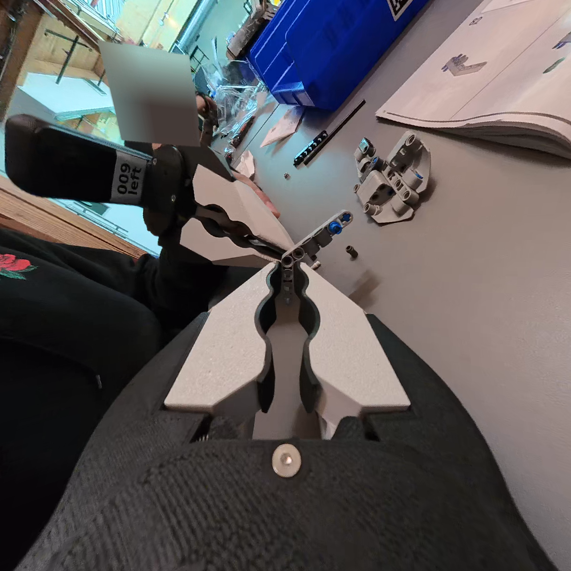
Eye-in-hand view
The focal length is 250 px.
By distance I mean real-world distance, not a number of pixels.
<question>What's the straight distance from pixel [422, 117] over to pixel [320, 421]?</question>
<answer>approx. 0.240 metres</answer>
<question>What is the depth value of pixel [315, 416]?</question>
<answer>approx. 0.148 metres</answer>
<question>camera distance: pixel [221, 394] less than pixel [227, 169]? Answer yes or no.</question>
<answer>yes</answer>
<question>Check if pixel [422, 117] is closer to camera than pixel [526, 203]. Answer yes or no.</question>
<answer>no</answer>
<question>I want to know how far pixel [533, 37] is from the camera.</question>
<answer>approx. 0.161 metres</answer>
